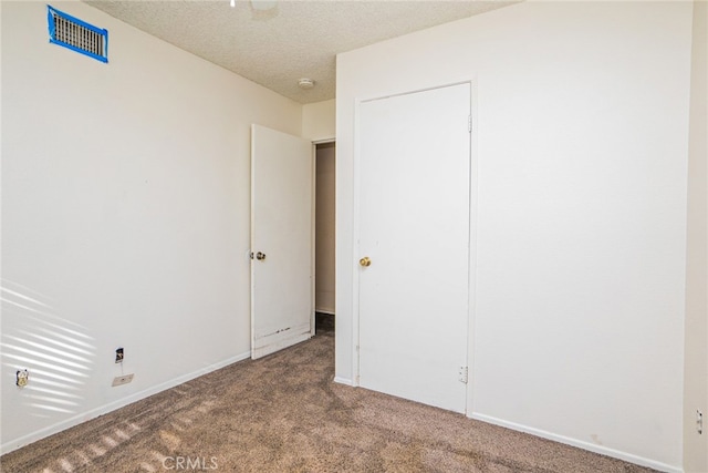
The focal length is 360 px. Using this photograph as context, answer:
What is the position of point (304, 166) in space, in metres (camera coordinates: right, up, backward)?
(-0.51, 0.73, -3.71)

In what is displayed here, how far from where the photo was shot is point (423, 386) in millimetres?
2418

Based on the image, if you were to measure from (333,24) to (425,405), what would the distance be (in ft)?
8.47

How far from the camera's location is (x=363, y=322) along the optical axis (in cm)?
265

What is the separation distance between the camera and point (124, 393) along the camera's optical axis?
2.36 m

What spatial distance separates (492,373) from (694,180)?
4.67 ft

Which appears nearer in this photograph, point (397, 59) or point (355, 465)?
point (355, 465)

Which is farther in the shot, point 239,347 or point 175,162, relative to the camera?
point 239,347

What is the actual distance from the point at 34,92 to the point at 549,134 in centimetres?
283

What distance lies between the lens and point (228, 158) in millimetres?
3066

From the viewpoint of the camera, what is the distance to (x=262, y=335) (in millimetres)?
3248

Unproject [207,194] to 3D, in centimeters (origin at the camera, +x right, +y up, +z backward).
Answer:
(-119, 34, -289)

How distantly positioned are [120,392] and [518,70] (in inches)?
126

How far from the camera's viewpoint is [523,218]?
208 centimetres

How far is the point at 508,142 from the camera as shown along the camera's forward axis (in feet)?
6.95

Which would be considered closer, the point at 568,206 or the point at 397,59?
the point at 568,206

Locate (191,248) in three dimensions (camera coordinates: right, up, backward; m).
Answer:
(-1.26, -0.09, -2.78)

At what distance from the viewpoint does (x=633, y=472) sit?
5.74ft

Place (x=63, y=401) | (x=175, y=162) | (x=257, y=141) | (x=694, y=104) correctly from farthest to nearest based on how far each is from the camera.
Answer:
(x=257, y=141) > (x=175, y=162) > (x=63, y=401) > (x=694, y=104)

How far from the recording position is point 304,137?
3.92 m

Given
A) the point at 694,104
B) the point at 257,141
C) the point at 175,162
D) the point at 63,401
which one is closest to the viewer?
the point at 694,104

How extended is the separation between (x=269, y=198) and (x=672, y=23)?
2892 millimetres

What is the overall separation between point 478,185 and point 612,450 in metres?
1.58
